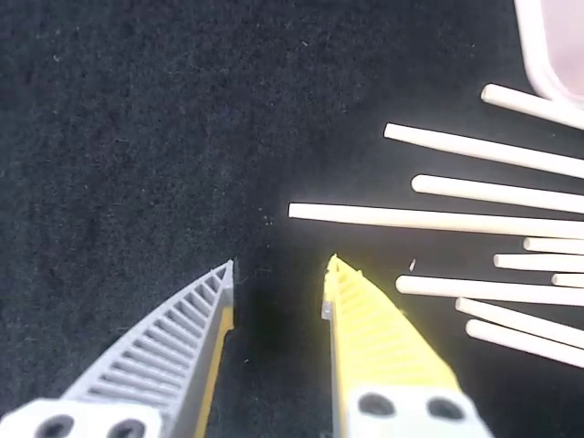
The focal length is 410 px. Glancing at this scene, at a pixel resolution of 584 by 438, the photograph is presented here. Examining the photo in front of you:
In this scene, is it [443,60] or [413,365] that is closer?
[413,365]

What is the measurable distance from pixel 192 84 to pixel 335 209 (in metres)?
0.063

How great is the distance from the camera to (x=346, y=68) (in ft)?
0.462

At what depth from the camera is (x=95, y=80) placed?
137 millimetres

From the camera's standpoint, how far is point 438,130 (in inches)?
5.49

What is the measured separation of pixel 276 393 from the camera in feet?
0.436

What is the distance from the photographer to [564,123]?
5.49 inches

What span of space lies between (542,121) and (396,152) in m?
0.050

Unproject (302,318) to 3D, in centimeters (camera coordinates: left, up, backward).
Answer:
(-0.7, -3.4, -13.5)

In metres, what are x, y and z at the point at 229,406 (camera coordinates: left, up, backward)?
(0.017, -0.061, -0.132)

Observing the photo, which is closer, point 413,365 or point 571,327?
point 413,365

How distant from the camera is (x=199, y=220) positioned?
13.6 cm

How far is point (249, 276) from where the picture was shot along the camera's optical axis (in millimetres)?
135

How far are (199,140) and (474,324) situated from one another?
10.8 cm

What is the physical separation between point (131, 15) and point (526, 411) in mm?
182

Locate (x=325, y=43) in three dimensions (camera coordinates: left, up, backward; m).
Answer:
(-0.015, 0.058, -0.141)

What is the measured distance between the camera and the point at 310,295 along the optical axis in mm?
135

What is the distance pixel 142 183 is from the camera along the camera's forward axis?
0.445 ft

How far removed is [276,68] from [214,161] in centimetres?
3.8

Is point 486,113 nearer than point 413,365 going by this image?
No

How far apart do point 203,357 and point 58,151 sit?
0.276 ft
